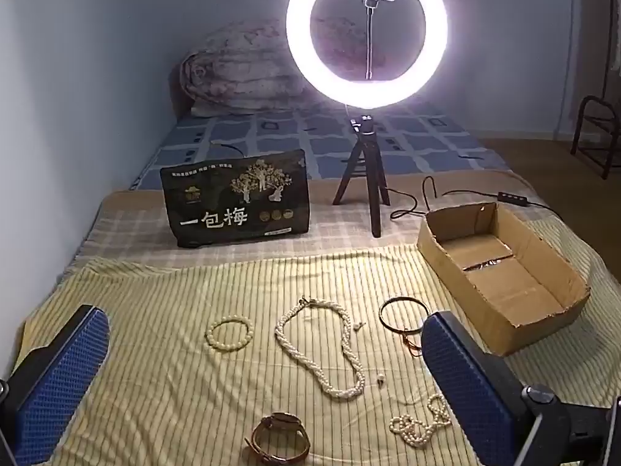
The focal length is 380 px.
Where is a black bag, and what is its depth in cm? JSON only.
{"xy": [230, 200], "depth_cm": 61.7}
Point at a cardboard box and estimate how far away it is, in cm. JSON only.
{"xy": [516, 288], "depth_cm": 46.1}
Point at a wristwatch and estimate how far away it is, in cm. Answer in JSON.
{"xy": [278, 421], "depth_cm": 33.9}
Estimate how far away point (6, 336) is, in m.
0.42
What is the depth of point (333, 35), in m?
1.21
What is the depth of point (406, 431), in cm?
31.8
